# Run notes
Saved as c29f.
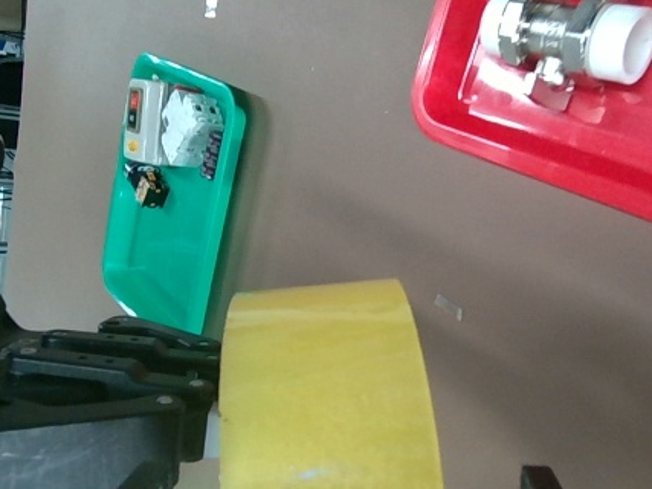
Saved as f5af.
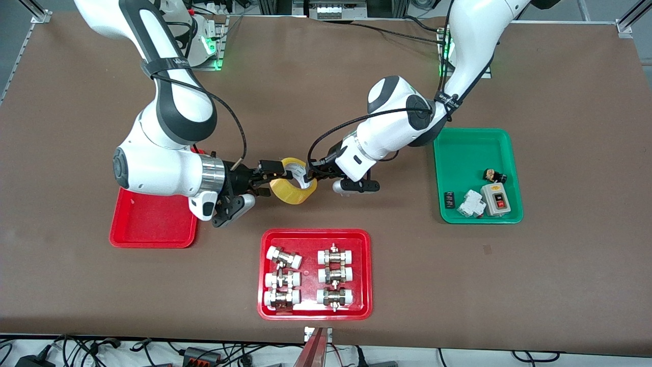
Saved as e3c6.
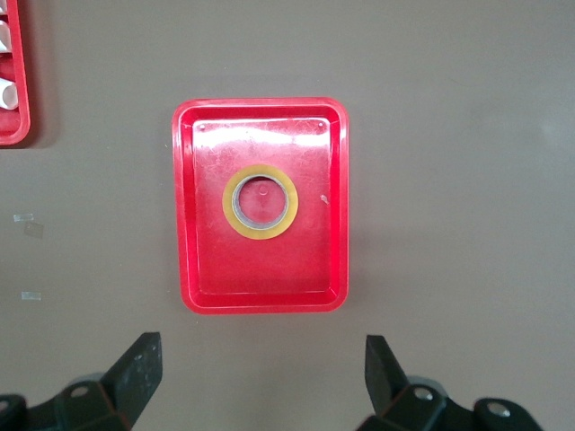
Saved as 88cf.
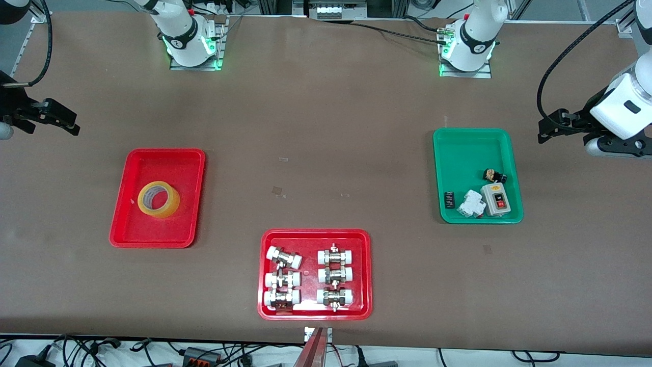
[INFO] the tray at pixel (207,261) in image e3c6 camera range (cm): 57.2
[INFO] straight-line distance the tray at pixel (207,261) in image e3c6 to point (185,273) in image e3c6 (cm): 4.2
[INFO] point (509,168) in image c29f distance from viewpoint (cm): 38.8
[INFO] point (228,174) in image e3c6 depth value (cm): 55.6
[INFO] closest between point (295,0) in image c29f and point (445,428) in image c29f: point (445,428) in image c29f
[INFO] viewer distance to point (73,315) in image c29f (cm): 106.9
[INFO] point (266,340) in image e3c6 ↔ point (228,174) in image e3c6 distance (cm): 28.6
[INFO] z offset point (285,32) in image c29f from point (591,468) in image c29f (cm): 24.7
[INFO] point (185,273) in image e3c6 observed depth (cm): 54.4
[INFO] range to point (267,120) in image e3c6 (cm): 54.6
